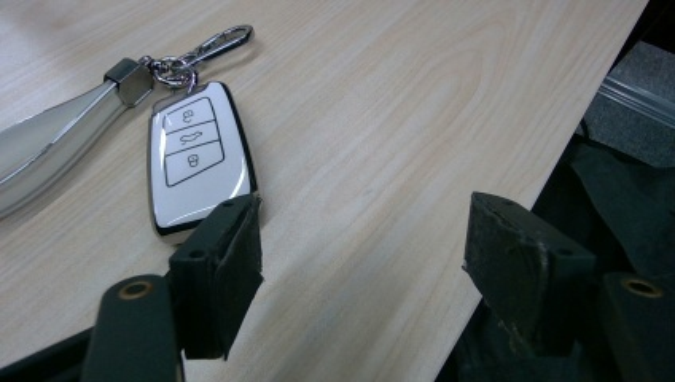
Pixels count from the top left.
Estimate the true distance between the spot at pixel (80, 304) and the spot at pixel (118, 38). A rough figure will do.
5 inches
camera to the spot at pixel (80, 304) distance pls
A rough figure will do.
5 inches
So how far away from us is the spot at pixel (118, 38) in this picture? A rough figure will do.
7 inches
how far away is the spot at pixel (384, 319) from the camera in this shot
A rough figure will do.
5 inches
please estimate depth for the spot at pixel (153, 70)
A rough figure will do.
6 inches
Can you tell how far the spot at pixel (368, 190) is from the camera? A rough figure will do.
6 inches
Would you say the spot at pixel (476, 140) or the spot at pixel (83, 268) is farther from the camera?
the spot at pixel (476, 140)
distance the spot at pixel (476, 140) and the spot at pixel (153, 70)
A rough figure will do.
6 inches
